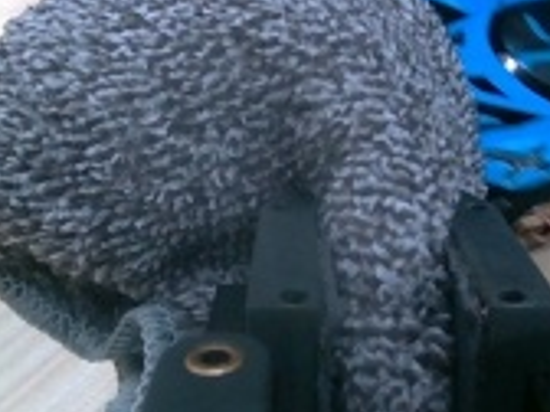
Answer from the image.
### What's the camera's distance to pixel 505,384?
Close to 0.067 m.

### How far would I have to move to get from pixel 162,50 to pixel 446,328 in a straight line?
Approximately 0.050 m.

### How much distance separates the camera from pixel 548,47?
0.147 m or so.

